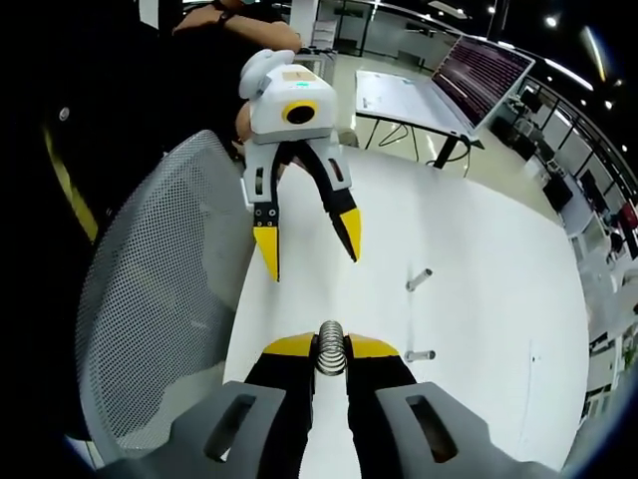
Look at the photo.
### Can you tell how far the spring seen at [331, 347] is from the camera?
10.4 cm

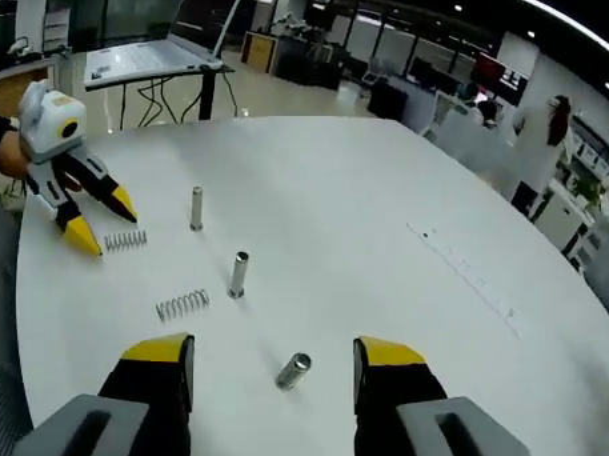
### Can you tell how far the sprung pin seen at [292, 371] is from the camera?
19.7 cm

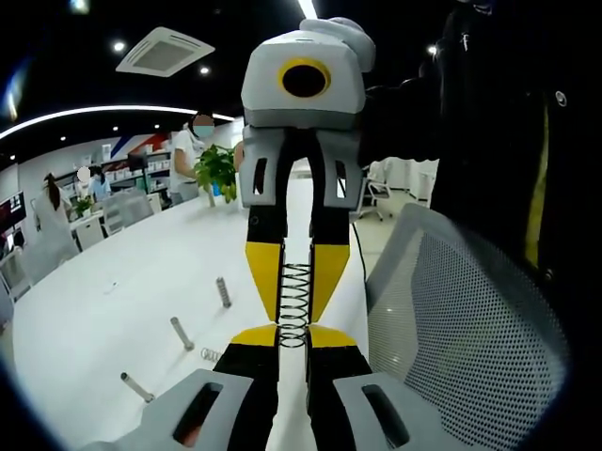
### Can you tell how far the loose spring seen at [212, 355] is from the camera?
21.5 cm

